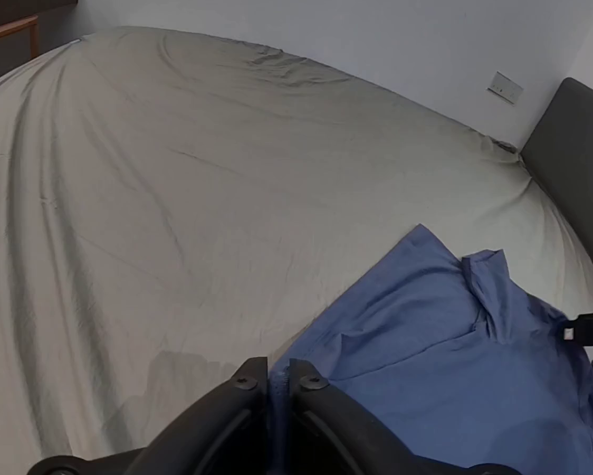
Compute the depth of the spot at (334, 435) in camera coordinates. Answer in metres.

0.065 m

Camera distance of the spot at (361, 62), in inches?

42.2 in

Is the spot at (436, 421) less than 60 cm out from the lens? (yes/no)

yes

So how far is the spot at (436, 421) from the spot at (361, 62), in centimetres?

122.3 cm

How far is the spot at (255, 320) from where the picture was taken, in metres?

0.298 m

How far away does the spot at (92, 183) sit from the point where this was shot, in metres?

0.347 m

